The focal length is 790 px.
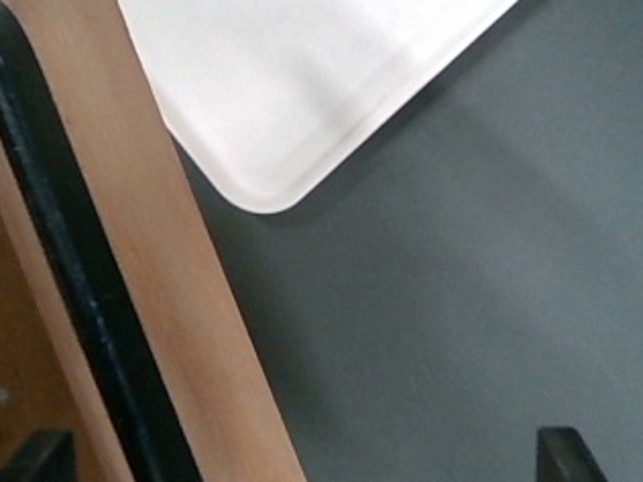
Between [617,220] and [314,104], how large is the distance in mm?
161

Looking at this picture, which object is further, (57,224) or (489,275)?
(489,275)

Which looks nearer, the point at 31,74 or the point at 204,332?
the point at 31,74

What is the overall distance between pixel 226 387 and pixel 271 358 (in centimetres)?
21.7

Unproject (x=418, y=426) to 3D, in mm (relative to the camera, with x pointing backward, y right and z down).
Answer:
(-431, 52, 99)

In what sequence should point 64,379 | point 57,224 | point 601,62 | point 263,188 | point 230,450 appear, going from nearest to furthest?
point 57,224 → point 64,379 → point 230,450 → point 601,62 → point 263,188

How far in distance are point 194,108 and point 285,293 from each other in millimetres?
114

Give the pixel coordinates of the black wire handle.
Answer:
[74,295]

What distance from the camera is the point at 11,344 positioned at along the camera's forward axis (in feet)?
0.56

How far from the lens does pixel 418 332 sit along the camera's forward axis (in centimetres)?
41.8

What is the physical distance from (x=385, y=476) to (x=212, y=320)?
23.9 cm

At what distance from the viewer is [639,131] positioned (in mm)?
355

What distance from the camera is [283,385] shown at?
45.4 centimetres

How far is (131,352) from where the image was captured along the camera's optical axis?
0.518 ft

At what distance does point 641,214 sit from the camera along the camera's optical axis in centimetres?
36.4

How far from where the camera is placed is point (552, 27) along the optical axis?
1.173ft

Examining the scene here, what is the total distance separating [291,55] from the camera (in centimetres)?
40.4

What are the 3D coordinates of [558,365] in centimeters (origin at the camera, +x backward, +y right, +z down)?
(-39.5, 11.9, 6.2)
